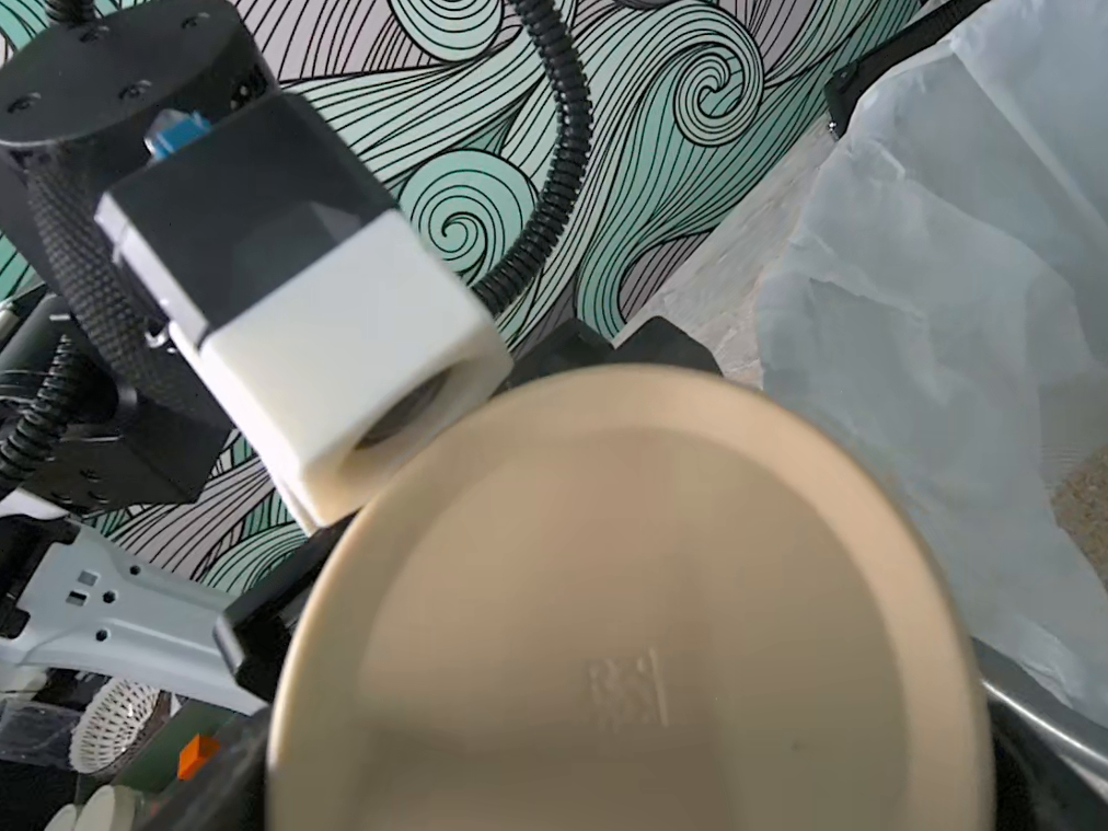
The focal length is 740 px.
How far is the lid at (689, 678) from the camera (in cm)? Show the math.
Actual span ≈ 7.5 cm
Endpoints: (283, 678), (976, 678)
Apparent span = 976 - 283 = 693 px
Distance from the camera = focal length * actual span / apparent span = 740 * 7.5 / 693 = 8.0 cm
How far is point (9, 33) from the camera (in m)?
0.534
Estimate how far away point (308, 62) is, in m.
0.623
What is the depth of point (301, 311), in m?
0.092
